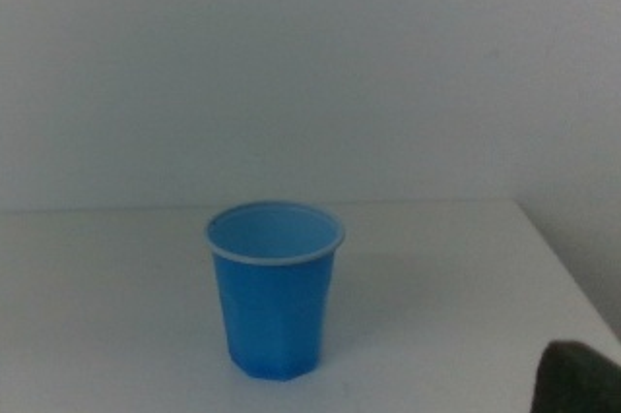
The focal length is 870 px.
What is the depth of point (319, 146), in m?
0.65
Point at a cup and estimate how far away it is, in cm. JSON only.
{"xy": [276, 239], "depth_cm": 47.0}
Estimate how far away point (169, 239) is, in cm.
62.6
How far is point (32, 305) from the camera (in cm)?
54.2
